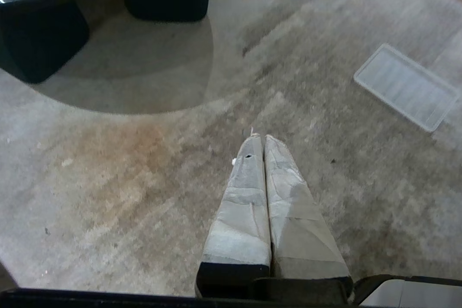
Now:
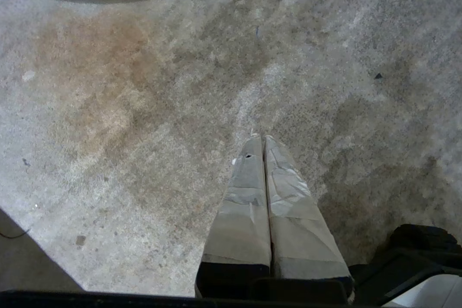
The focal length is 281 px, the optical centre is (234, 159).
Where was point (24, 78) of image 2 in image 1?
[63, 164]
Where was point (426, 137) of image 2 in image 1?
[378, 206]
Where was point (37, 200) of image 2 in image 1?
[48, 267]
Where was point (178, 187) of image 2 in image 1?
[178, 252]
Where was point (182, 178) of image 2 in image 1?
[183, 243]
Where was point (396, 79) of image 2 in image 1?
[347, 163]
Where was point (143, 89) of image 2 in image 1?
[156, 172]
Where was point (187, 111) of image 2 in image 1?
[189, 188]
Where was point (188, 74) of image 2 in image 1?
[191, 161]
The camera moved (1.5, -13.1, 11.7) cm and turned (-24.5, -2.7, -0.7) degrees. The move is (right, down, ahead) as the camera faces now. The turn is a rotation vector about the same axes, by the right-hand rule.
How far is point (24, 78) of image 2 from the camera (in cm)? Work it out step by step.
In image 1: (63, 164)
Lens distortion: small
Corrected for the turn = (63, 164) rotated by (24.5, 2.7, 0.7) degrees = (67, 36)
Parallax in x = 67 - 24 = 43 px
Pixels from centre = 67 - 234 = -167 px
Depth = (focal length * move right - pixels from centre * move ahead) / parallax = (281 * 1.5 - (-167) * 11.7) / 43 = (421.5 - (-1953.9)) / 43 = 2375.4 / 43 = 55.2 cm
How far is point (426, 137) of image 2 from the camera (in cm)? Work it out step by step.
In image 1: (378, 206)
Lens distortion: small
Corrected for the turn = (378, 206) rotated by (24.5, 2.7, 0.7) degrees = (399, 85)
Parallax in y = 85 - 137 = -52 px
Pixels from centre = 85 - 159 = -74 px
Depth = (focal length * move down - pixels from centre * move ahead) / parallax = (281 * (-13.1) - (-74) * 11.7) / (-52) = (-3681.1 - (-865.8)) / (-52) = -2815.3 / (-52) = 54.1 cm
